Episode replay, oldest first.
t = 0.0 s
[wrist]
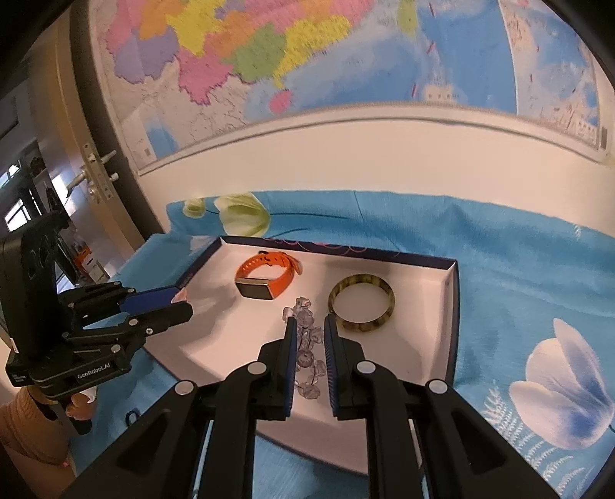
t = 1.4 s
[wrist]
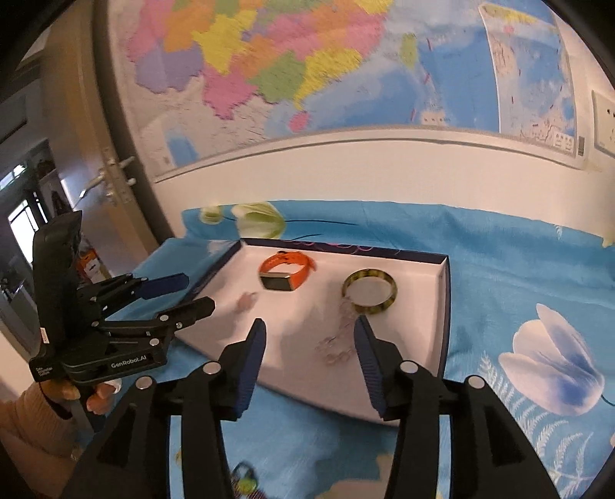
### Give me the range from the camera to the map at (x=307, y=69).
23.7 centimeters

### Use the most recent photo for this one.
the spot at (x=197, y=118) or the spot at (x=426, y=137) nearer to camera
The spot at (x=426, y=137)

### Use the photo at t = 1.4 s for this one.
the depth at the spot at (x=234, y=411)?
6.3 centimeters

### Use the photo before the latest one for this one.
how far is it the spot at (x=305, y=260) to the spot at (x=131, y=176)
62.6 centimeters

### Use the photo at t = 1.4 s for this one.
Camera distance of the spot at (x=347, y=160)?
31.2 centimeters

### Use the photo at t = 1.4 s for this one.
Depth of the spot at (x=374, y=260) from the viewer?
27.7 centimeters

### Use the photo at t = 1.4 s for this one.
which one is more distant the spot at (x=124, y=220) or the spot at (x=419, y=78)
The spot at (x=124, y=220)

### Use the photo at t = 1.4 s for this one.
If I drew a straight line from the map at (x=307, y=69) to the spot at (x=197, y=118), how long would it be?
25.1 centimeters

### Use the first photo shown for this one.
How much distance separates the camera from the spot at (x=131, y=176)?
51.0 centimeters

